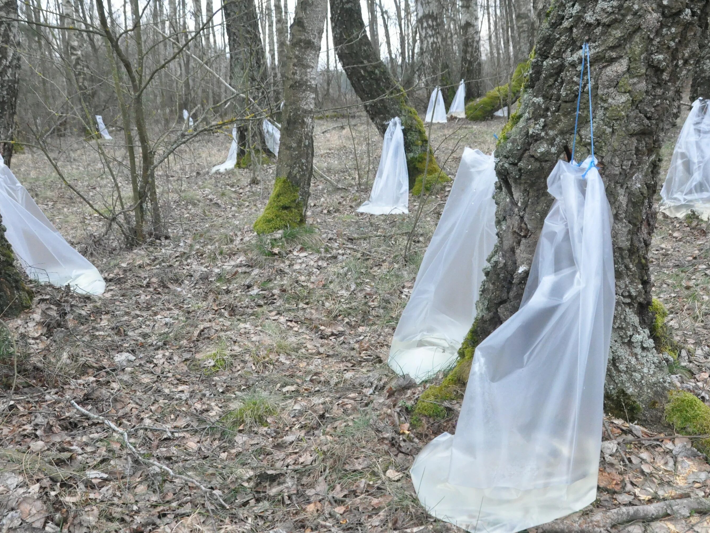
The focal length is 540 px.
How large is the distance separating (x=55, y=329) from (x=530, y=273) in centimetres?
282

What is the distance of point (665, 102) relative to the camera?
206 cm

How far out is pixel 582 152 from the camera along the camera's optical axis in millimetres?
2081

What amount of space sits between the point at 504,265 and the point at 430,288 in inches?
27.3

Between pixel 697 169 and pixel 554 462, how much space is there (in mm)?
4675

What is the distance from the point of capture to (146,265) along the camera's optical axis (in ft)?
16.1

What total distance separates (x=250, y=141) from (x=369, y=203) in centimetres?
191

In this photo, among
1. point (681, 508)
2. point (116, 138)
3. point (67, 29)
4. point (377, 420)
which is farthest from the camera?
point (116, 138)

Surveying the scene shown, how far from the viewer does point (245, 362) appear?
3278 mm

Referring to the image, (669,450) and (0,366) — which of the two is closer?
(669,450)

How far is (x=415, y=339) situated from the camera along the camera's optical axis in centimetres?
303

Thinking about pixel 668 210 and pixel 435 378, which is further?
pixel 668 210

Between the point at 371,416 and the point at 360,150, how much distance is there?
8369mm

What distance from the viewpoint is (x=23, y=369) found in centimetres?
281

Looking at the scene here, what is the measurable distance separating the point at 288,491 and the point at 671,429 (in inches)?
60.3

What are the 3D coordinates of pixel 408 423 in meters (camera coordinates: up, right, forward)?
(-0.69, 0.23, 2.39)

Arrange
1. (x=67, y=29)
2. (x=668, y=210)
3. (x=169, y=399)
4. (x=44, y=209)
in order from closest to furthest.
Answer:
(x=169, y=399)
(x=67, y=29)
(x=668, y=210)
(x=44, y=209)

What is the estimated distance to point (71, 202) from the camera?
806cm

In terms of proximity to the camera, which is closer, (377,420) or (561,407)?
(561,407)

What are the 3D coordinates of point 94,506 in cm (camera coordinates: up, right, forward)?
(-90, -97, 201)

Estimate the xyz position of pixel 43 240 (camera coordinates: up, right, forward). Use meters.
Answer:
(0.20, -2.39, 4.11)

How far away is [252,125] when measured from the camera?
7.70m

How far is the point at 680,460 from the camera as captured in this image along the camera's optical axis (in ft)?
6.65
